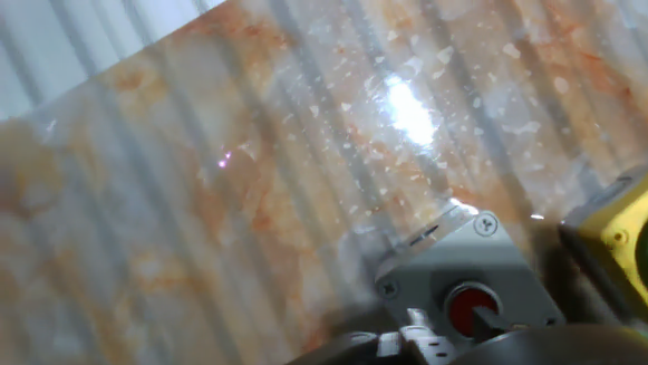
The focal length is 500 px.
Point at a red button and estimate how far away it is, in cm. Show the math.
Pixel: (466, 297)
Endpoints: (452, 323), (486, 291)
Span in pixels = sqrt((486 - 452)^2 + (323 - 291)^2) = 47 px
Actual span ≈ 2.3 cm
Depth = focal length * actual span / span in pixels = 500 * 2.3 / 47 = 24.5 cm
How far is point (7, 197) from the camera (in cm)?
35.9
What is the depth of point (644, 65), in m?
0.333
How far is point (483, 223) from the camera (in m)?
0.259
